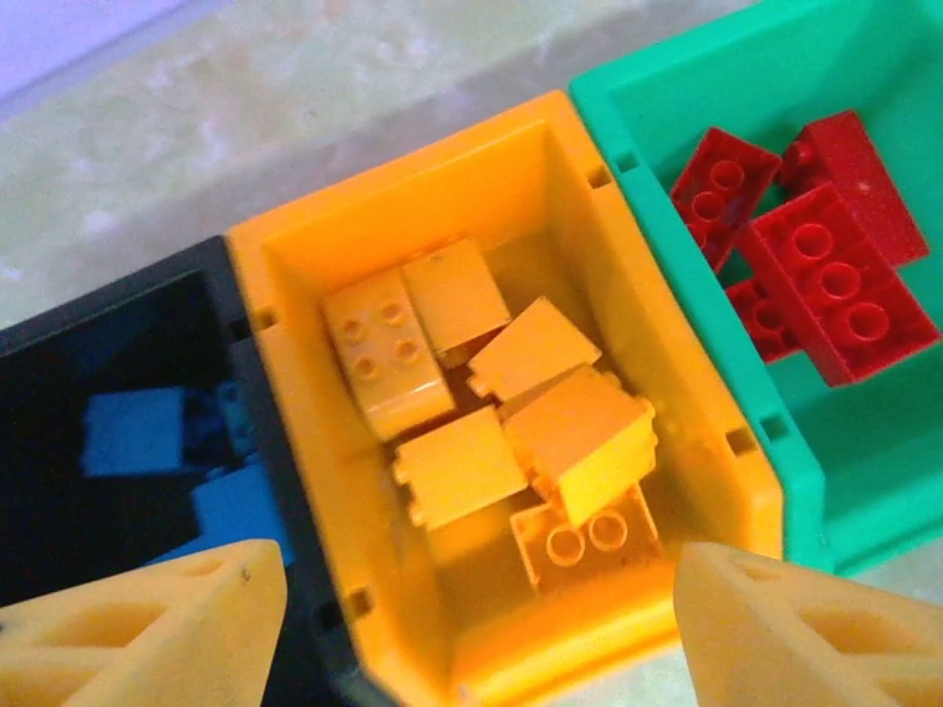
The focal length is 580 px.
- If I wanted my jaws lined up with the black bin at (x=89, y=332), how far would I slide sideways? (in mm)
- 132 millimeters left
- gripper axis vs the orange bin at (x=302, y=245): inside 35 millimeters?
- no
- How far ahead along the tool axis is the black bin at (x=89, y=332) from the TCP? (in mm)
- 101 millimeters
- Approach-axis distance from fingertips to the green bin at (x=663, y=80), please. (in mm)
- 141 millimeters
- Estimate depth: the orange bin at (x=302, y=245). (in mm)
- 194 millimeters
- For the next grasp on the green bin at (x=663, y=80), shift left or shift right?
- right
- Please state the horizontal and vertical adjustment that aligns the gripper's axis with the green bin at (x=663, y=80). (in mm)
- 59 millimeters right, 59 millimeters up
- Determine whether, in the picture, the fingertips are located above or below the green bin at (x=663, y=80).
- below
